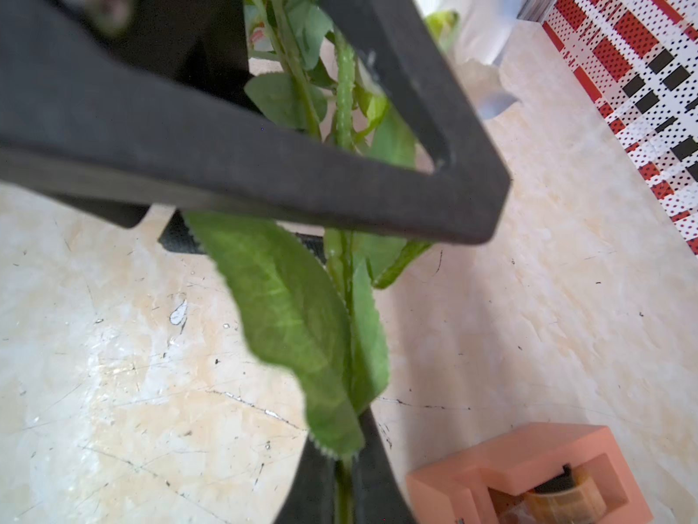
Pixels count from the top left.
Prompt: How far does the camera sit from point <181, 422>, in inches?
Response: 7.1 inches

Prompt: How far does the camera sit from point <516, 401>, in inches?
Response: 9.3 inches

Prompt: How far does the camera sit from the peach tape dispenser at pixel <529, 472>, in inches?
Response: 6.4 inches

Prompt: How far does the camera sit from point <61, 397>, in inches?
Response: 6.7 inches

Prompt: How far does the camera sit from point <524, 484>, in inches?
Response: 6.2 inches

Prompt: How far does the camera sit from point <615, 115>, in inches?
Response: 18.1 inches

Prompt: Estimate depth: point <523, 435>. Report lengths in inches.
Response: 8.3 inches

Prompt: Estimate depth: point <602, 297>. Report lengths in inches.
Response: 11.9 inches

